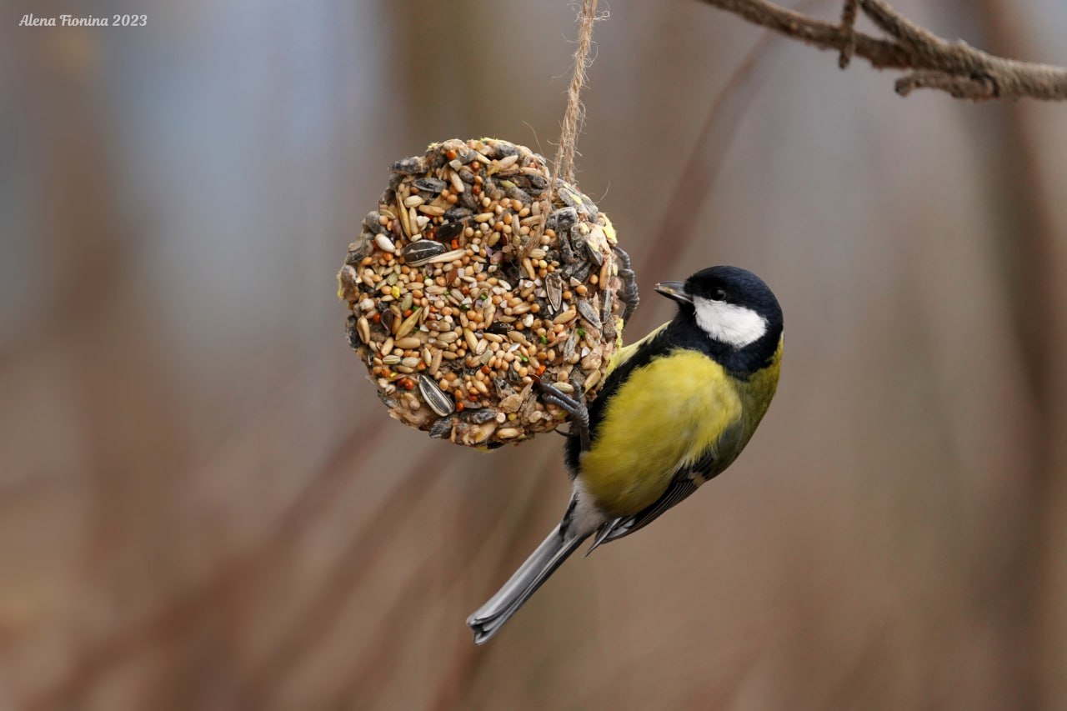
the great tit real-world length (mm)	138
object width the seed ball (mm)	79
the great tit camera depth (mm)	367
